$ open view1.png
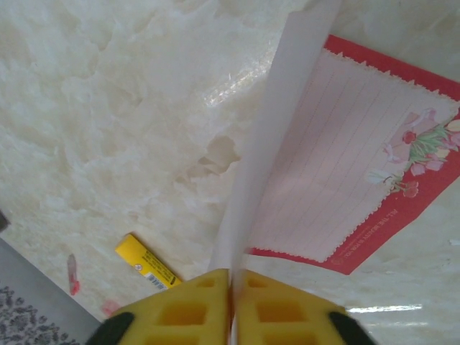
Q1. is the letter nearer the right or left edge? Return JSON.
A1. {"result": "right"}

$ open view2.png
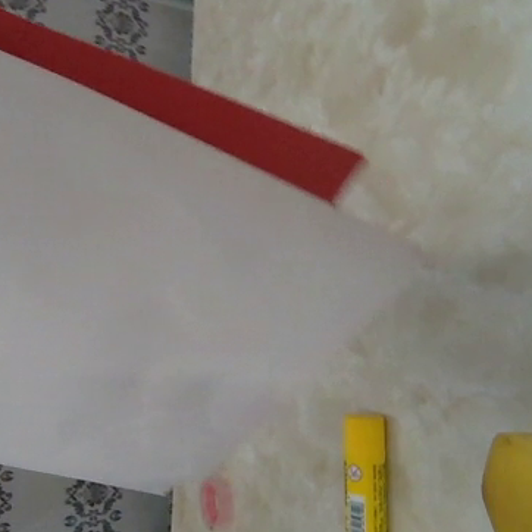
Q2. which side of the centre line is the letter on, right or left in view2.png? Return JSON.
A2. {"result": "left"}

